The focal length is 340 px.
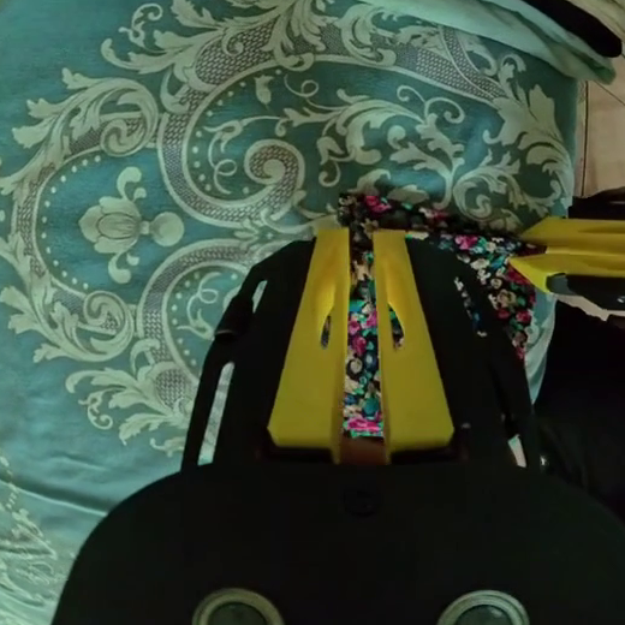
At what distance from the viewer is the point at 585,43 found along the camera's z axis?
0.507 ft

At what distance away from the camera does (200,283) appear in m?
0.205

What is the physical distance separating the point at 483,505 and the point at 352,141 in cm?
20.2

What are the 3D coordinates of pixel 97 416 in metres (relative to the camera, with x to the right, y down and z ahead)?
(-0.158, 0.082, 0.221)

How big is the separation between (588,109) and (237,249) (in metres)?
1.444

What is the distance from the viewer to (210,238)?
7.79 inches

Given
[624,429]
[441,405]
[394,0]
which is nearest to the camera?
[441,405]

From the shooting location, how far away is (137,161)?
0.176m

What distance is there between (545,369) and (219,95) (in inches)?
14.60

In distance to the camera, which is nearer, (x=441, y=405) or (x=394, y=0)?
(x=441, y=405)

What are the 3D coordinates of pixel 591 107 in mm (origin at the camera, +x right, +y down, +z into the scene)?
(1078, -752, 840)

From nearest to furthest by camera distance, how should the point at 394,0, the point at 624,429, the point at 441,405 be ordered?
the point at 441,405
the point at 394,0
the point at 624,429

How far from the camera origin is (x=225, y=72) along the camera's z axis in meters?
0.167

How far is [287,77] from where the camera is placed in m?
0.174

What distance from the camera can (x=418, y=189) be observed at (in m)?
0.208

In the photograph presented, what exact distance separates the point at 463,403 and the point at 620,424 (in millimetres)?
345

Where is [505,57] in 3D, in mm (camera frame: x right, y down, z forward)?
(147, -194, 182)

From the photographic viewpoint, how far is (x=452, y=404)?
0.070 meters

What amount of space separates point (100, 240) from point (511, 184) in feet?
0.964

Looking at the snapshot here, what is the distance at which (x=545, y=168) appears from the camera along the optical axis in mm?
218

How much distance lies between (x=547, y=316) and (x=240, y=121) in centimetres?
29.4

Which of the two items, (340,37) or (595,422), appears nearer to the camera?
(340,37)

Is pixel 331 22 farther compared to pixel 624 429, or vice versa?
pixel 624 429
